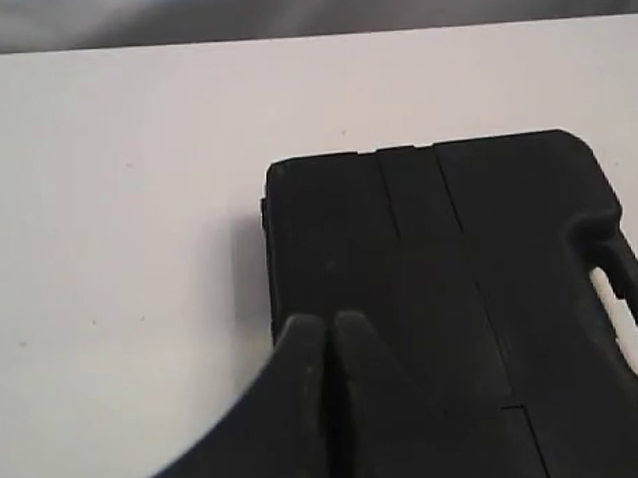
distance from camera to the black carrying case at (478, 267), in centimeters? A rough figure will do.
39 centimeters

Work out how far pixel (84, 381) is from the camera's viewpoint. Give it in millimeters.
417 millimeters

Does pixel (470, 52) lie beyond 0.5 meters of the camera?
yes

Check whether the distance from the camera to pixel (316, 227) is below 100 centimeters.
yes

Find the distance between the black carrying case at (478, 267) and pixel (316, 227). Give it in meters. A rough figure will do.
0.10 meters

